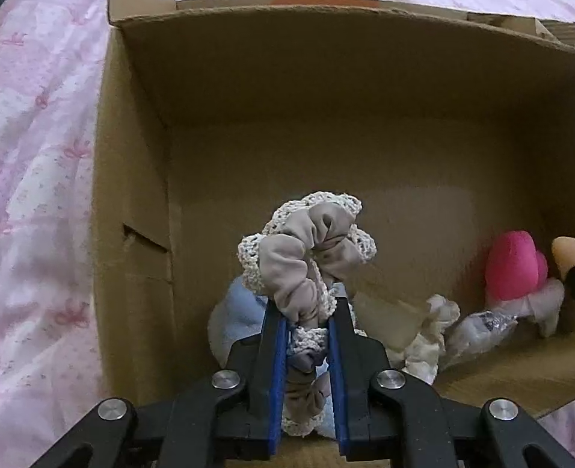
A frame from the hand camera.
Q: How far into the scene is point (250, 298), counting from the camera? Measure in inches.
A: 7
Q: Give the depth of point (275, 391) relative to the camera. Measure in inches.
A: 3
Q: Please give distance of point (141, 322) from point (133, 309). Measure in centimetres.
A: 1
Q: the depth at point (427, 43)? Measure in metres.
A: 0.16
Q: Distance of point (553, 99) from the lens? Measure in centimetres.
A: 20
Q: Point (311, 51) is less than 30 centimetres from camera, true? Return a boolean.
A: True
